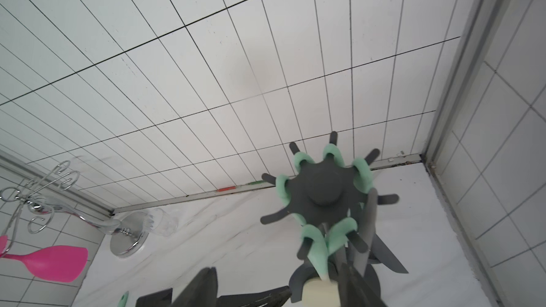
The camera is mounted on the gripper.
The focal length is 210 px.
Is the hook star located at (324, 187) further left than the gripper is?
No
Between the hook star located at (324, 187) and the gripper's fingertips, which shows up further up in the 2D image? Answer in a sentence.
The hook star located at (324, 187) is further up in the 2D image.
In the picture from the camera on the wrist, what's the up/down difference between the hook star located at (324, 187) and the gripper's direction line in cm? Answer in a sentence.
Aligning the fingers with the hook star located at (324, 187), as seen in the wrist camera, takes a vertical move of 0.3 centimetres up.
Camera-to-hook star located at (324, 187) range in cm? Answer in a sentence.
As far as I can tell, the hook star located at (324, 187) is 15.4 centimetres from the camera.
